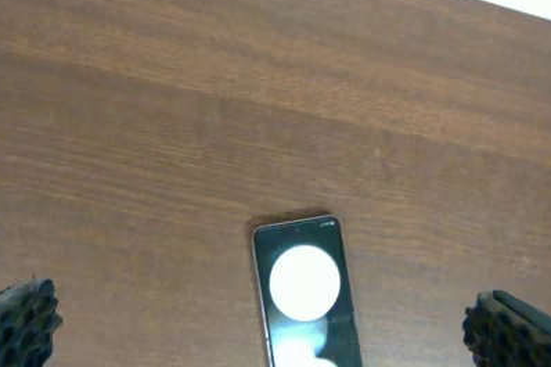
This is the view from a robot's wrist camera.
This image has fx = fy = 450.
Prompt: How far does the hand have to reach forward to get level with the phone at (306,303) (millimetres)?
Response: 189

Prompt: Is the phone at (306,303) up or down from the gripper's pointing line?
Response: down

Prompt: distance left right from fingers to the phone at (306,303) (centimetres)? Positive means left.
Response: -2.7

